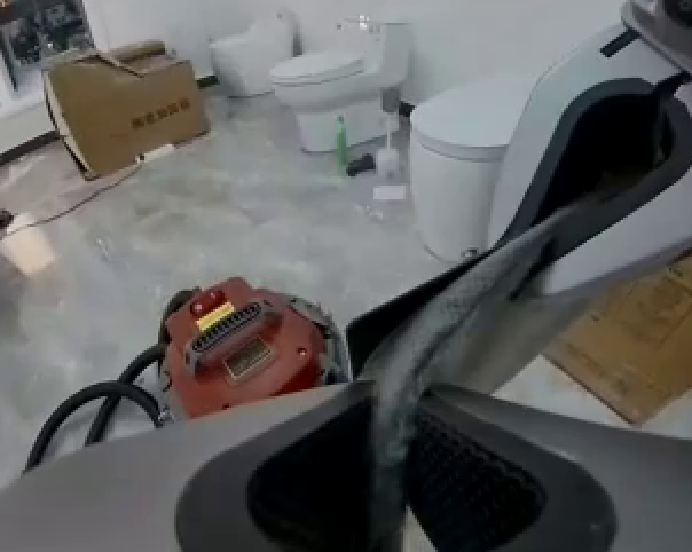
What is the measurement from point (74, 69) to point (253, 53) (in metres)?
1.310

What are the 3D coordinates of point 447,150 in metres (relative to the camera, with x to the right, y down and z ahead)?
(0.251, -0.310, 0.791)

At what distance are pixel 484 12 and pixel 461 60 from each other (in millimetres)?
280

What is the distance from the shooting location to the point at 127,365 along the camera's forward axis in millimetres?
960

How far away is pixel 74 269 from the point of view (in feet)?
4.136

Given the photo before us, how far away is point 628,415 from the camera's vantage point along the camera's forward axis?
27.18 inches

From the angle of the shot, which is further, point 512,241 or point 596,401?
point 596,401

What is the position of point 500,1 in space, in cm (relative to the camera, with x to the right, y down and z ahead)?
(66.8, -119.8, 113.0)

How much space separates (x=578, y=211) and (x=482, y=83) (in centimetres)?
117.7

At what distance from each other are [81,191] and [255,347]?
1901mm

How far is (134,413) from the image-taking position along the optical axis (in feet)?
2.787

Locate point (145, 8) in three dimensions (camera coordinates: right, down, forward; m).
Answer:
(-1.672, -2.044, 2.075)

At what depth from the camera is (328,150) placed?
1.736 meters

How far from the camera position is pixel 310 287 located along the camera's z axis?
3.703 ft

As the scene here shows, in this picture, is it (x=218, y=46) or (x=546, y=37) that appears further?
(x=218, y=46)

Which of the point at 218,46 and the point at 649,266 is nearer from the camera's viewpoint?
the point at 649,266

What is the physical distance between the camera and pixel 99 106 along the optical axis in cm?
153.7

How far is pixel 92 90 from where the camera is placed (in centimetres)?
146.7

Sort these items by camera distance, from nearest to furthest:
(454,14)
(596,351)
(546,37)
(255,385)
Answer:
(255,385) → (596,351) → (546,37) → (454,14)

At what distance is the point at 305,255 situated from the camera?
4.041ft

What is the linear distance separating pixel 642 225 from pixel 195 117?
2314mm

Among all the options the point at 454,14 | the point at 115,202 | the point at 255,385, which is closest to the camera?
the point at 255,385

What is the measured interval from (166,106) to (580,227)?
2.239 meters
